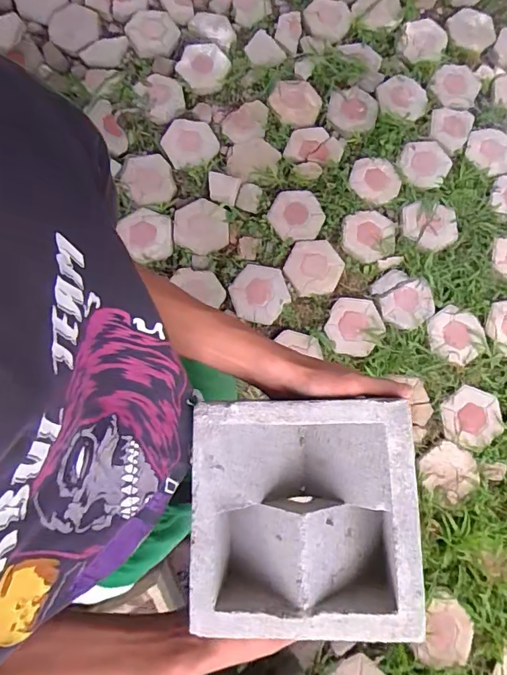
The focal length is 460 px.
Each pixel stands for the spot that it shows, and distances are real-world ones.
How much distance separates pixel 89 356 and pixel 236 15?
6.351 ft

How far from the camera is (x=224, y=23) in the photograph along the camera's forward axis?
1.737 meters

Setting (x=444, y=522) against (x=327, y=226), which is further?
(x=327, y=226)

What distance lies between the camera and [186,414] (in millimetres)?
444

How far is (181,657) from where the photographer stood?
42.2cm

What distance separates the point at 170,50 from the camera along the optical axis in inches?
67.79

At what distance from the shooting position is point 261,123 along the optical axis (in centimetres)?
170.0

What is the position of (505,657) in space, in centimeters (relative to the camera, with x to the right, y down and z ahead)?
(72.4, 91.6, 134.0)

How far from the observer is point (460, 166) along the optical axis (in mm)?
1689

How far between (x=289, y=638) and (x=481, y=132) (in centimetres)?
189.1

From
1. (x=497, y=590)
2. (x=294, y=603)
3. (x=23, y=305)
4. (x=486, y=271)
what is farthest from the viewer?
(x=486, y=271)

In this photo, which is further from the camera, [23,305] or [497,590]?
[497,590]

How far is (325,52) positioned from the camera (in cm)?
171.0

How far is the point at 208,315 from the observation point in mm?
451

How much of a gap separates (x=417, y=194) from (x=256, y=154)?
0.636 metres

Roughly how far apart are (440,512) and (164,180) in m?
1.477

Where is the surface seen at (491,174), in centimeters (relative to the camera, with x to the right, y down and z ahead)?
(92.2, -63.2, 168.2)

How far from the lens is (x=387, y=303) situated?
159.7cm

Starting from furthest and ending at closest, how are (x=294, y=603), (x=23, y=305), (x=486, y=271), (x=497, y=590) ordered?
(x=486, y=271) → (x=497, y=590) → (x=294, y=603) → (x=23, y=305)

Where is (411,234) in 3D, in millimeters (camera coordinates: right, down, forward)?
(587, -383, 1640)

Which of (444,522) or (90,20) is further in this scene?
(90,20)

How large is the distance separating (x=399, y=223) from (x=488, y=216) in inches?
13.53

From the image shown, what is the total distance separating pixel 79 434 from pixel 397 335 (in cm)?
139.6
